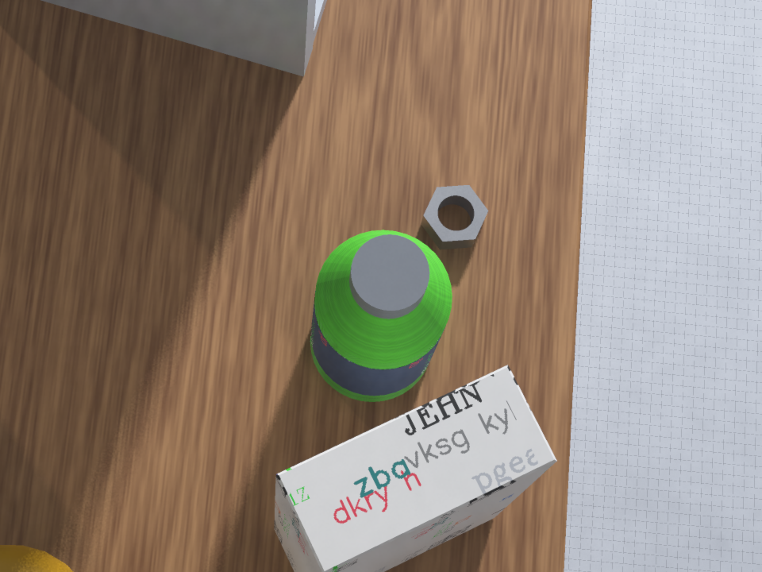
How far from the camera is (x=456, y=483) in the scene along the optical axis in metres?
0.569

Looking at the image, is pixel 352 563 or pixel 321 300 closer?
pixel 352 563

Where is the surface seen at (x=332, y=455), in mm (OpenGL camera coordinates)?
(-17, -58, -569)

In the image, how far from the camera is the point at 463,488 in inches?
22.39

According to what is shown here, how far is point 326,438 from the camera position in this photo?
738 millimetres

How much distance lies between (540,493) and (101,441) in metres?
0.194

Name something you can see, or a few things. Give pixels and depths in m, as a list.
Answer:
- box [412, 480]: 0.568 m

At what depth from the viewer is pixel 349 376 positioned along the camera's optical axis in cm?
70.1

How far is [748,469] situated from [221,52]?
98.2 cm

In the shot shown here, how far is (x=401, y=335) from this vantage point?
2.147ft

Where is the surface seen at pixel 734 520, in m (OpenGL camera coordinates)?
(0.338, -0.224, -1.602)

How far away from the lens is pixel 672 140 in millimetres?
1696

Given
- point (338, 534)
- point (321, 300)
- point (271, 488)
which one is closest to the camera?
point (338, 534)

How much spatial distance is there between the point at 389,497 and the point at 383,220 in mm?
223

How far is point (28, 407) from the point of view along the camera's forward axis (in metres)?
0.733

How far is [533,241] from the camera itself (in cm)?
76.7

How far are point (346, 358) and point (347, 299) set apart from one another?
0.034m
